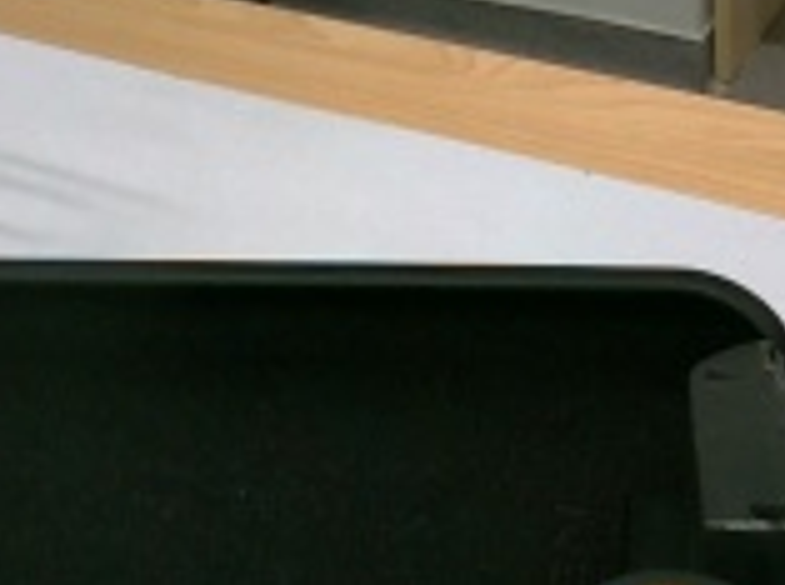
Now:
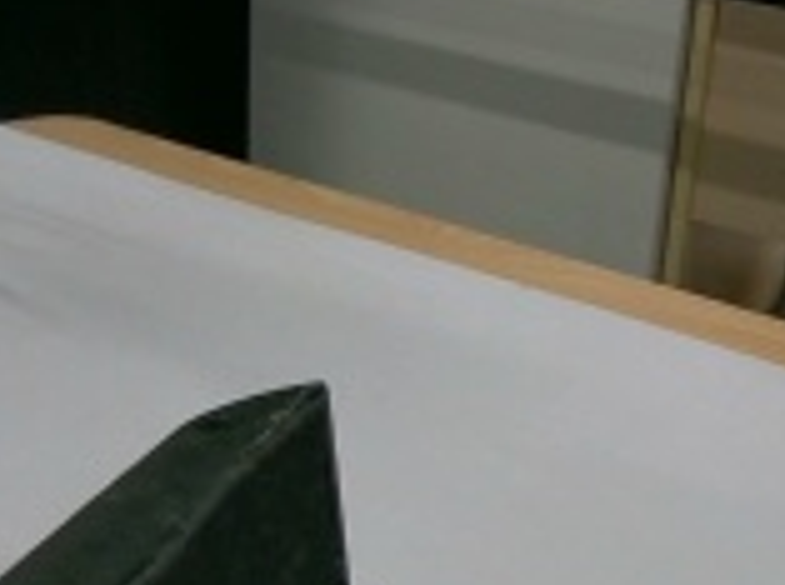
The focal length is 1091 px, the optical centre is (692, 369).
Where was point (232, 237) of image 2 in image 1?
[248, 158]
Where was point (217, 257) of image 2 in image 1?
[239, 197]
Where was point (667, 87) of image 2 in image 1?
out of view
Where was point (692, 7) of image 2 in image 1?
out of view
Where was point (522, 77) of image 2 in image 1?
out of view
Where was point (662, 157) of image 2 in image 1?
out of view
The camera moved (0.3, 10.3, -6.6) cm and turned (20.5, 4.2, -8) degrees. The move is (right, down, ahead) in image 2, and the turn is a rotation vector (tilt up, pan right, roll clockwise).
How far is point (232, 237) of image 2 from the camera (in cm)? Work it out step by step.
Match in image 1: (248, 158)
Lens distortion: small
Without the rotation = (248, 158) rotated by (-20.5, -4.2, 8) degrees = (166, 484)
Parallax in y = 484 - 237 = 247 px
Pixels from centre = 484 - 369 = 115 px
Depth = (focal length * move down - pixels from centre * move ahead) / parallax = (1091 * 10.3 - 115 * (-6.6)) / 247 = (11237.3 - (-759)) / 247 = 11996.3 / 247 = 48.6 cm
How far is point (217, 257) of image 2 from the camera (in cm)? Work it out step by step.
Match in image 1: (239, 197)
Lens distortion: small
Without the rotation = (239, 197) rotated by (-20.5, -4.2, 8) degrees = (145, 521)
Parallax in y = 521 - 257 = 264 px
Pixels from centre = 521 - 369 = 152 px
Depth = (focal length * move down - pixels from centre * move ahead) / parallax = (1091 * 10.3 - 152 * (-6.6)) / 264 = (11237.3 - (-1003.2)) / 264 = 12240.5 / 264 = 46.4 cm
